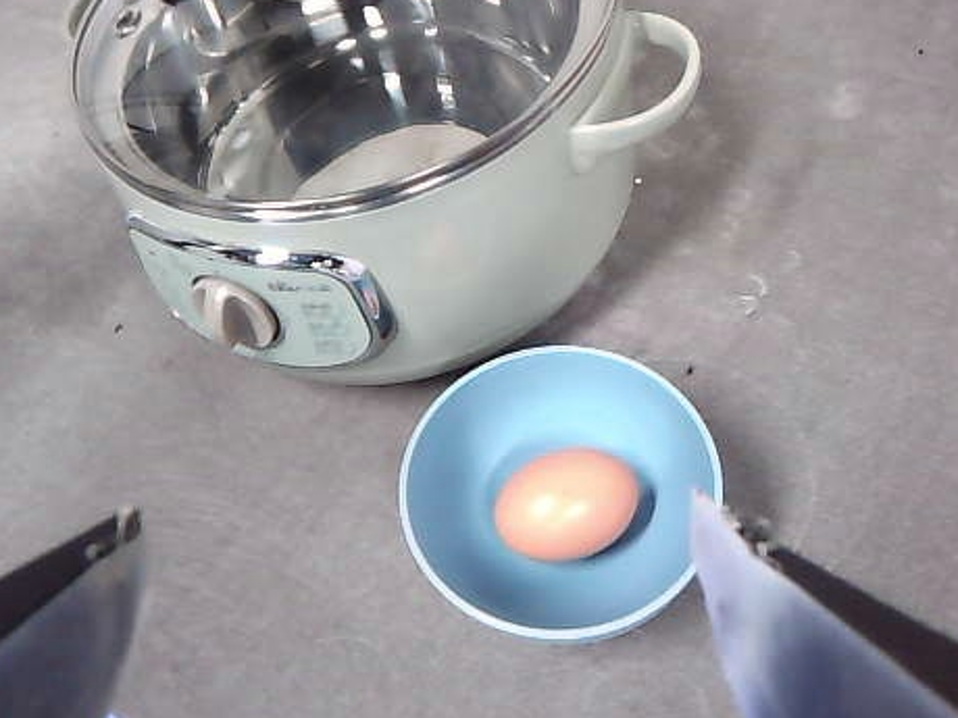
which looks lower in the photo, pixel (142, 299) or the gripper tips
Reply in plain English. The gripper tips are lower in the photo.
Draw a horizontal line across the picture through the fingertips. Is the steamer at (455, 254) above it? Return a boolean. True.
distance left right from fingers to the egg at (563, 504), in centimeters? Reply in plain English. Lining my fingers up with the egg at (563, 504) takes a sideways move of 5 cm to the right.
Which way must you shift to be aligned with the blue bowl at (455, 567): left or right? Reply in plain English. The lateral correction needed for the blue bowl at (455, 567) is to the right.
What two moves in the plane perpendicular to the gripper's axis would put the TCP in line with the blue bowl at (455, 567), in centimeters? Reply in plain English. The sideways and vertical offset from the gripper's axis to the blue bowl at (455, 567) is 1 cm to the right and 14 cm down.
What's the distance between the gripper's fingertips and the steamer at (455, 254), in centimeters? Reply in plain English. The separation between the fingertips and the steamer at (455, 254) measures 24 cm.
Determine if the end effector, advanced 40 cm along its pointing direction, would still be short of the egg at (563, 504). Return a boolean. False
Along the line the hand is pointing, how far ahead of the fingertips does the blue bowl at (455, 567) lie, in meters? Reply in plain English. The fingertips would come level with the blue bowl at (455, 567) after a forward move of 0.19 m.
